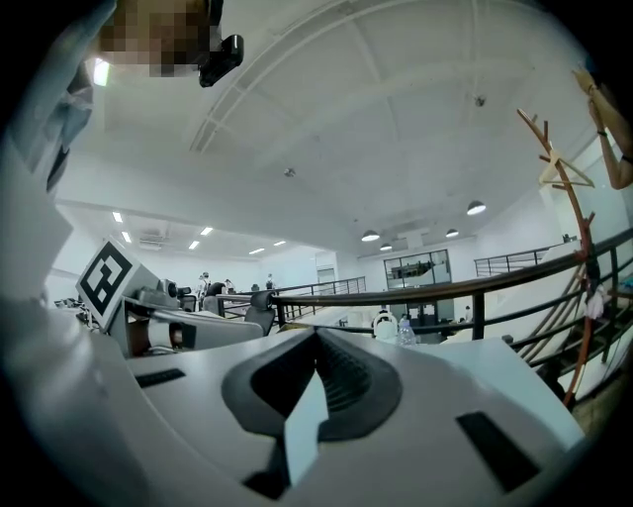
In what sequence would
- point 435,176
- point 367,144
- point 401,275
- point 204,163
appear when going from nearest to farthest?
1. point 204,163
2. point 367,144
3. point 435,176
4. point 401,275

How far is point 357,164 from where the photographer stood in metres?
3.03

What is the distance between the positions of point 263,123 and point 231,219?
5.853ft

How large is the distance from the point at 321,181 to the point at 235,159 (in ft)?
6.56

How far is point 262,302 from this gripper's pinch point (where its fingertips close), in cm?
113.5

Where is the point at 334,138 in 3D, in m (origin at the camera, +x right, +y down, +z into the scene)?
(0.307, -2.164, 2.375)

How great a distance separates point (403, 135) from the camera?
2.24 metres

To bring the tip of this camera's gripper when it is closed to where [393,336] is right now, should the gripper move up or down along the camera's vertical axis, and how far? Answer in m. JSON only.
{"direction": "down", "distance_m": 0.247}

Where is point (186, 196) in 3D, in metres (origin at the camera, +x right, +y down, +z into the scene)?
(-2.138, -0.930, 1.868)

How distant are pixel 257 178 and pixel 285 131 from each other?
1.16m

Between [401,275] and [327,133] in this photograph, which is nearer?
[327,133]

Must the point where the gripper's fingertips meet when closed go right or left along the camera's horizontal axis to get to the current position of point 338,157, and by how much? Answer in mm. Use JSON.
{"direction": "right", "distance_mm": 440}

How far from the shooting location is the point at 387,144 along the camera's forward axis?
2484 mm

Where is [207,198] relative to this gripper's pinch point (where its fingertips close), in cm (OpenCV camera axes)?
(-191.5, -101.1, 204.3)

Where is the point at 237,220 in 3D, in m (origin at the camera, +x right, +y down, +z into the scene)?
(-1.557, -0.650, 2.651)

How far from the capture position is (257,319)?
1.10m

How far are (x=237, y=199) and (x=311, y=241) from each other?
2.26 m

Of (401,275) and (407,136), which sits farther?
(401,275)

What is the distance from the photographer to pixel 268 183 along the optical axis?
3082 mm

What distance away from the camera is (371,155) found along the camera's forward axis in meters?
2.79

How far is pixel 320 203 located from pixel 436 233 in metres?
4.85

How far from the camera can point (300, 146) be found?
2.48 m

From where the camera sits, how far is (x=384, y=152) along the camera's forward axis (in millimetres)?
2703

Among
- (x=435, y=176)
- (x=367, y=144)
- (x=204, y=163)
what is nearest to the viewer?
(x=204, y=163)

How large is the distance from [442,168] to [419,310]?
20.403ft

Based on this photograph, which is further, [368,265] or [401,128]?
[368,265]

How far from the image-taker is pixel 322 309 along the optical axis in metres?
4.54
